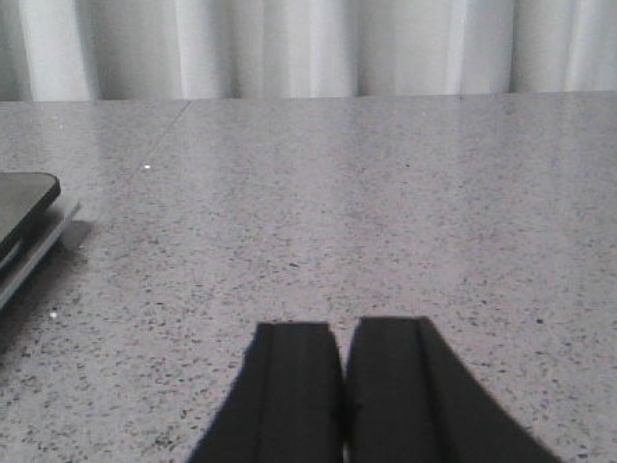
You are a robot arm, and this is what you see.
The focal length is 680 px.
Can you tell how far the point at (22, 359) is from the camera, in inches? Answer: Depth: 11.7 inches.
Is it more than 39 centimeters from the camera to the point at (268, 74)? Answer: yes
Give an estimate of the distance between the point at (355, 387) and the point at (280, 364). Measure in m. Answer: Roughly 0.011 meters in a straight line.
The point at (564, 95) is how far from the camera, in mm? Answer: It's about 668 millimeters away.
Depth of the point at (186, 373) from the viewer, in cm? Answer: The camera is 28.5 centimeters from the point at (186, 373).
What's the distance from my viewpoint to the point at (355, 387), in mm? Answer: The camera is 93 millimeters from the point at (355, 387).
